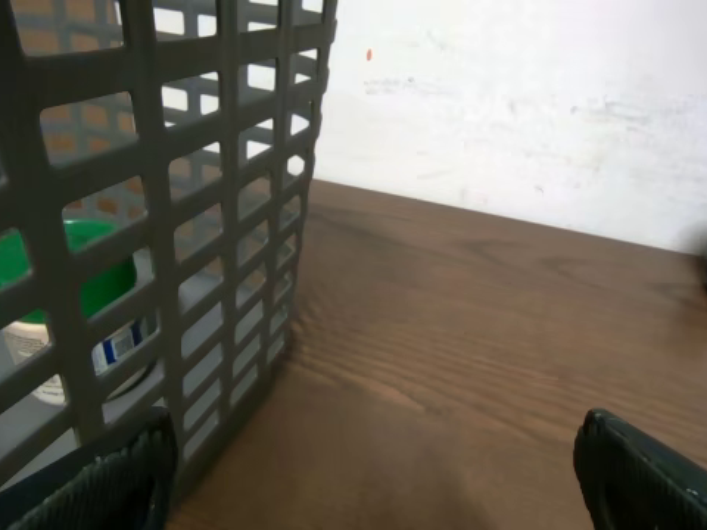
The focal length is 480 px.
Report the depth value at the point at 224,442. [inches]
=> roughly 11.3in
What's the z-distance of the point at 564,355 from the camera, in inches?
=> roughly 14.9in
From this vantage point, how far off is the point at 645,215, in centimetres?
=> roughly 54.8cm
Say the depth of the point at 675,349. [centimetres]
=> roughly 39.3cm
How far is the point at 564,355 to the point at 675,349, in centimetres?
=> roughly 10.4cm
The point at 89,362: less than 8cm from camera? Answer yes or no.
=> no
